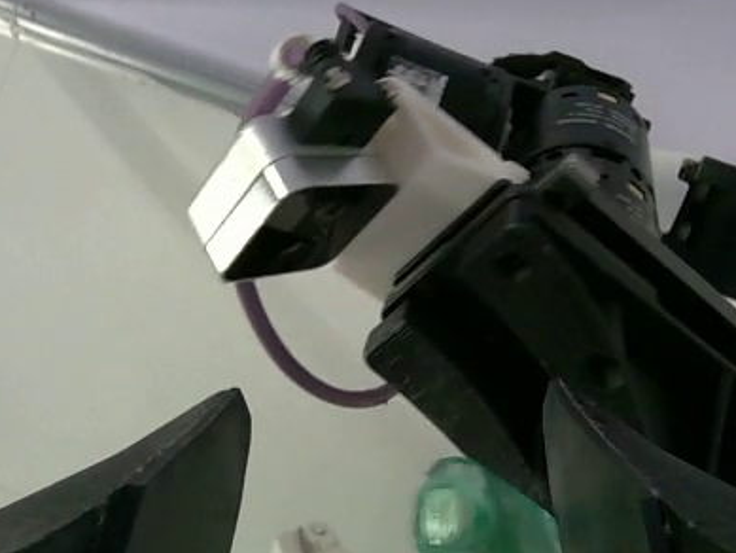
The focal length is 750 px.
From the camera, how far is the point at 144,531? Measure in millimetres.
94mm

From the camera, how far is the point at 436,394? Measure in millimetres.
204mm

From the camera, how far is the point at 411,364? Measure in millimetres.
204mm

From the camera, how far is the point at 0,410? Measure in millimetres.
1584mm

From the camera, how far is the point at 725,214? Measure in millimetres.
425mm

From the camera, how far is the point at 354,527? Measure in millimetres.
1492mm

